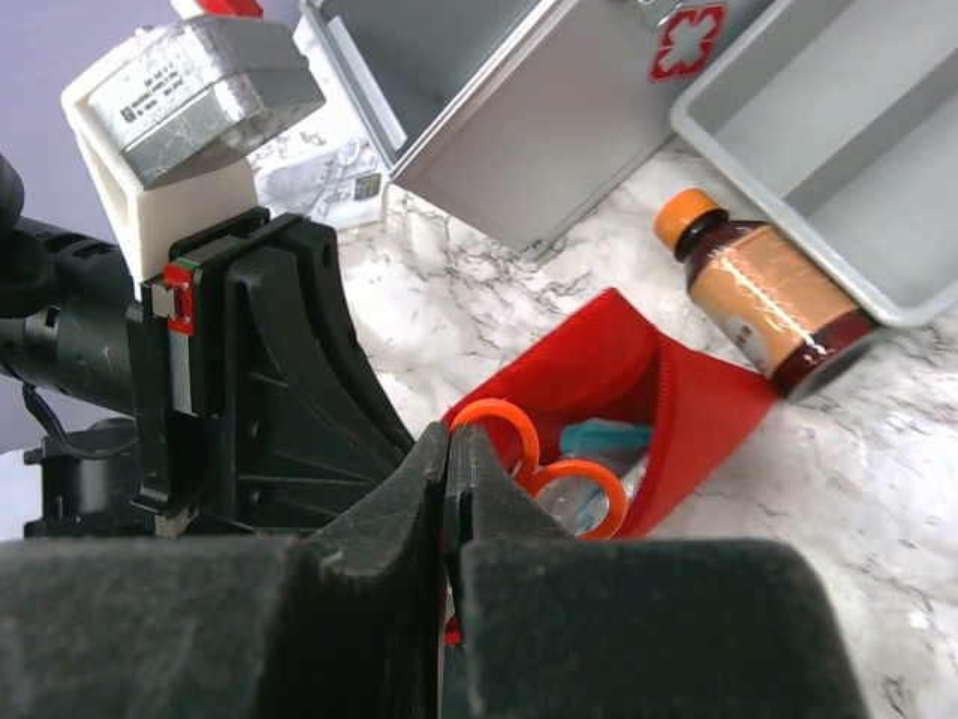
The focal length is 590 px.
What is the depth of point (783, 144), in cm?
27.1
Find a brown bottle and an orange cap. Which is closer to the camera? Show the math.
Brown bottle: at (767, 295), depth ≈ 22.4 cm
Orange cap: at (690, 202), depth ≈ 25.8 cm
Comparison: 22.4 < 25.8
Closer: brown bottle
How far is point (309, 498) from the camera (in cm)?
20.6
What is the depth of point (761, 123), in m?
0.279
